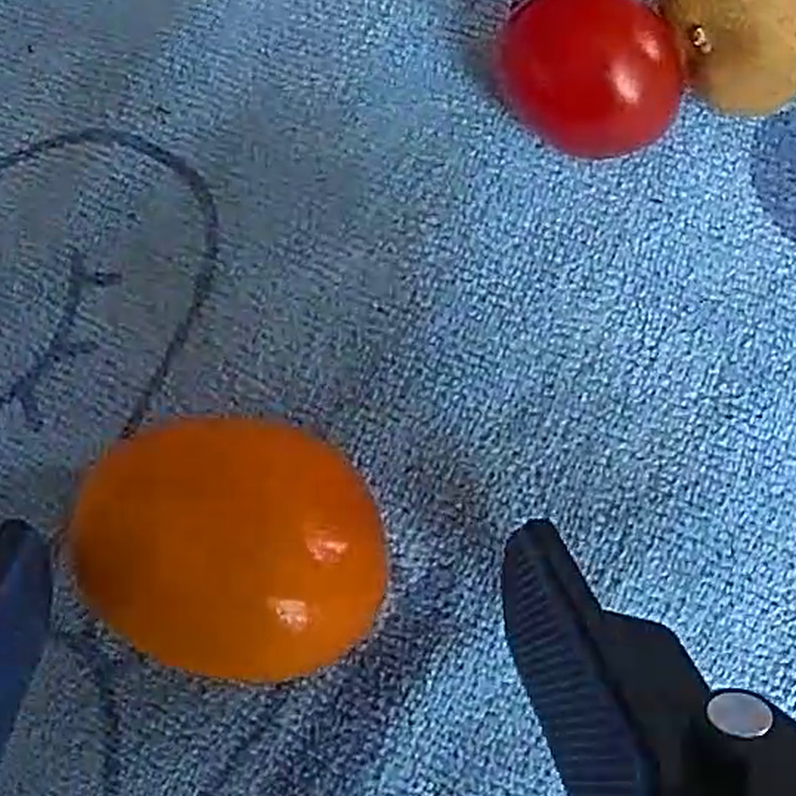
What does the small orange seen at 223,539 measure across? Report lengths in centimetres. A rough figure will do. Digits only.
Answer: 4
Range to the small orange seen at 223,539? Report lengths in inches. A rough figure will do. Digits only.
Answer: 4
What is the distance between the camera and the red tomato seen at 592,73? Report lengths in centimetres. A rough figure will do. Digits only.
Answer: 12
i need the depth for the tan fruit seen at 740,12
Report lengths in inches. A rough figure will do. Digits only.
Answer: 5
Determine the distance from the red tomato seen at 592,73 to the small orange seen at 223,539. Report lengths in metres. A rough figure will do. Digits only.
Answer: 0.08
